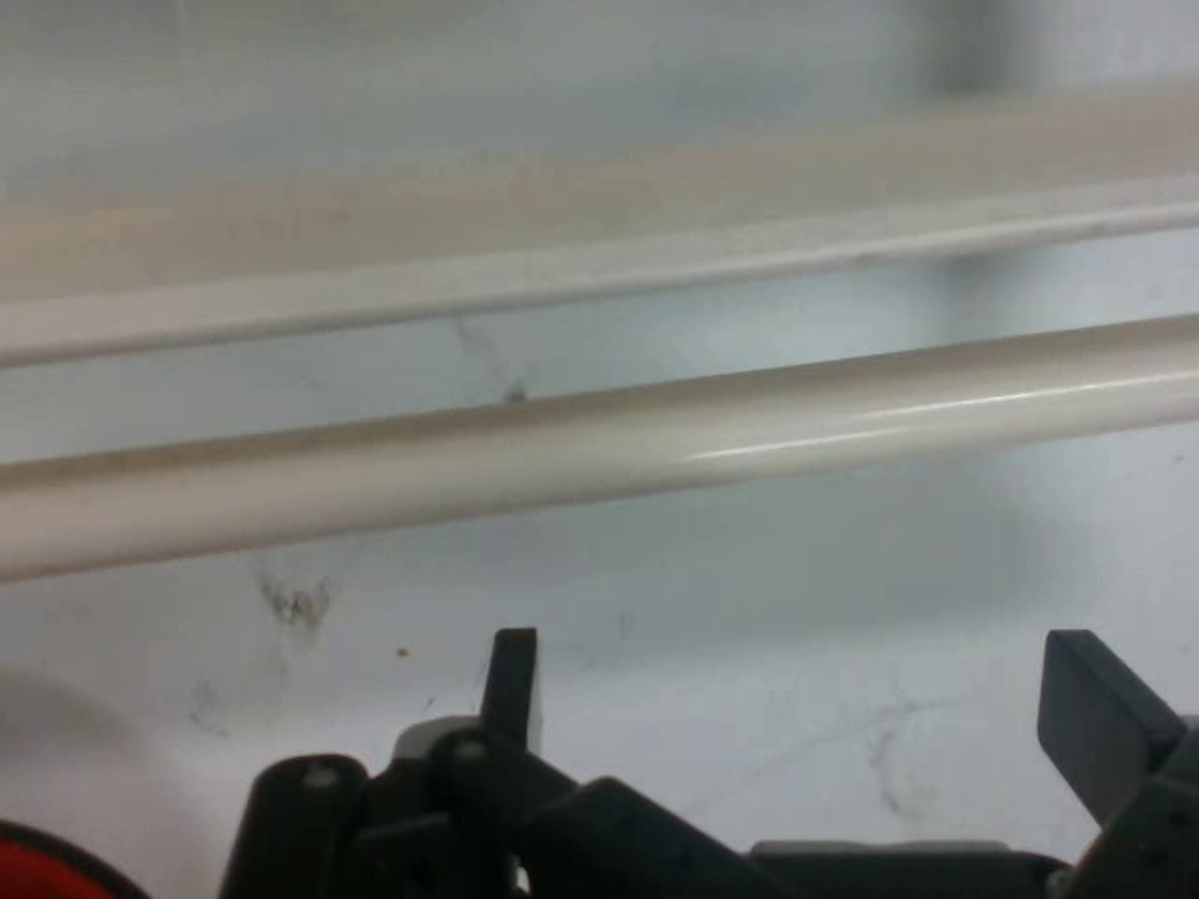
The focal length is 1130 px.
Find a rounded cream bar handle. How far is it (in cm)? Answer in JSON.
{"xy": [276, 487], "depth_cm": 22.6}
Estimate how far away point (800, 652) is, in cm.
35.2
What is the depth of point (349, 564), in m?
0.351
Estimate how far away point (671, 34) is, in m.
0.389
